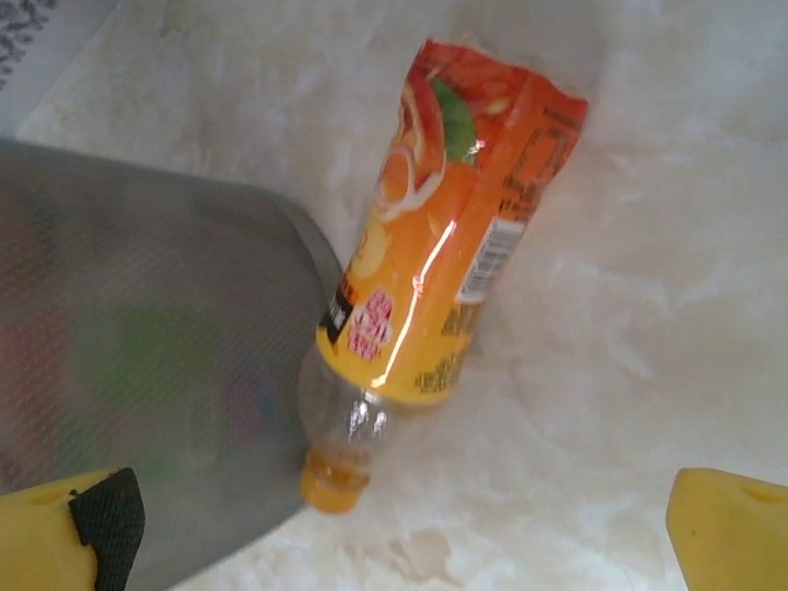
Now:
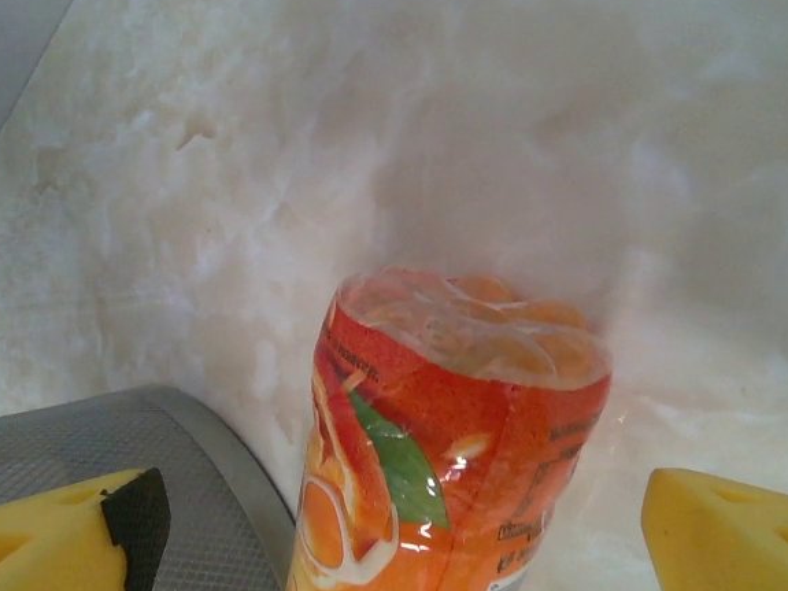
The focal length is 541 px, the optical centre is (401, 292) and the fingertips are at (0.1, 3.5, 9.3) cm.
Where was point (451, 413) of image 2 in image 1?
[489, 83]
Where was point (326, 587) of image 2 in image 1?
[391, 218]
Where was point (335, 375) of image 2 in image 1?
[422, 75]
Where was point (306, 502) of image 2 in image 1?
[385, 169]
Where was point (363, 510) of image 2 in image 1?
[426, 155]
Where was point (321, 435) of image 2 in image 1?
[404, 121]
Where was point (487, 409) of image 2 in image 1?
[510, 82]
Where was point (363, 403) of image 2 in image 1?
[439, 83]
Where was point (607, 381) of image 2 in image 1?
[585, 106]
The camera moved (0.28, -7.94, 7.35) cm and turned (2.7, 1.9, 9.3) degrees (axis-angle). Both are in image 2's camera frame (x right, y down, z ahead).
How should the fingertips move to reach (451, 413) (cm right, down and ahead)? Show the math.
Same point in image 1: (489, 83)
Lens distortion: small
With the camera's turn undone = (489, 83) rotated by (-2.7, -1.9, -9.3) degrees = (437, 103)
Parallax in y = 103 - 413 = -310 px
Pixels from centre = 103 - 292 = -189 px
Depth = (focal length * move down - pixels from centre * move ahead) / parallax = (541 * (-7.94) - (-189) * 7.35) / (-310) = (-4295.54 - (-1389.15)) / (-310) = -2906.39 / (-310) = 9.4 cm
Right of the camera = (x - centre x) * depth / focal length = (451 - 401) * 9.4 / 541 = 0.9 cm
Down from the camera = (y - centre y) * depth / focal length = (413 - 292) * 9.4 / 541 = 2.1 cm
Offset = (right, down, depth) - fingertips = (0.9, 2.1, 9.4) - (0.1, 3.5, 9.3) = (0.8, -1.4, 0.1) cm
Would the fingertips close on that exact spot? maybe
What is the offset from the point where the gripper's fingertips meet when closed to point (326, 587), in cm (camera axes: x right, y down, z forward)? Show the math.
Same point in image 1: (391, 218)
Lens distortion: small
With the camera's turn undone = (391, 218) rotated by (-2.7, -1.9, -9.3) degrees = (363, 248)
Parallax in y = 248 - 587 = -339 px
Pixels from centre = 248 - 292 = -44 px
Depth = (focal length * move down - pixels from centre * move ahead) / parallax = (541 * (-7.94) - (-44) * 7.35) / (-339) = (-4295.54 - (-323.4)) / (-339) = -3972.14 / (-339) = 11.7 cm
Right of the camera = (x - centre x) * depth / focal length = (326 - 401) * 11.7 / 541 = -1.6 cm
Down from the camera = (y - centre y) * depth / focal length = (587 - 292) * 11.7 / 541 = 6.4 cm
Offset = (right, down, depth) - fingertips = (-1.6, 6.4, 11.7) - (0.1, 3.5, 9.3) = (-1.7, 2.9, 2.4) cm
Would the fingertips close on that exact spot? no
